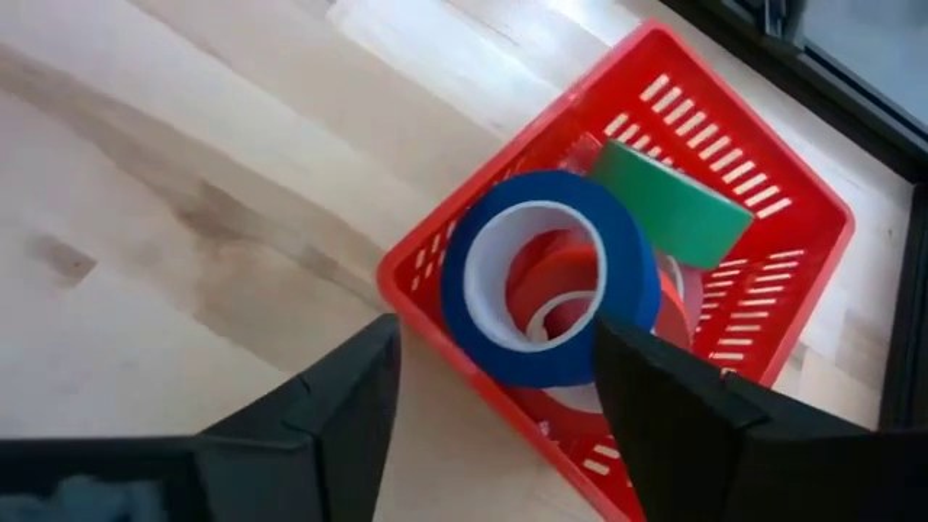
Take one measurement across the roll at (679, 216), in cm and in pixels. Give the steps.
Real size ~ 5.5 cm
Opposite edges: (593, 167), (731, 246)
Size in the image = sqrt((731 - 593)**2 + (246 - 167)**2) = 159 px
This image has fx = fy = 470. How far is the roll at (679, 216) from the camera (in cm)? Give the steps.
Depth = focal length * real size / size in the image = 470 * 5.5 / 159 = 16.3 cm
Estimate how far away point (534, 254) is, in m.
0.150
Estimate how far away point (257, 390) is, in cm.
16.0
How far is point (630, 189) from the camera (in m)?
0.163
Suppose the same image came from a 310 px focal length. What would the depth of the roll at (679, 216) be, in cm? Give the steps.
Depth = focal length * real size / size in the image = 310 * 5.5 / 159 = 10.7 cm
